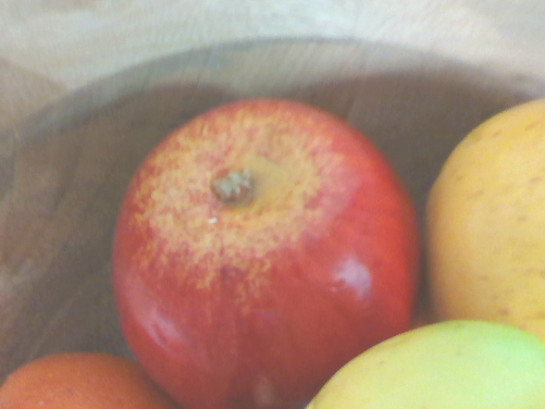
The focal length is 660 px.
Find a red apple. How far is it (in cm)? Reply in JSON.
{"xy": [265, 246], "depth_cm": 14.2}
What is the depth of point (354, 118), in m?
0.19
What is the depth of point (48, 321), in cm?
20.1
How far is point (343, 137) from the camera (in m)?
0.16
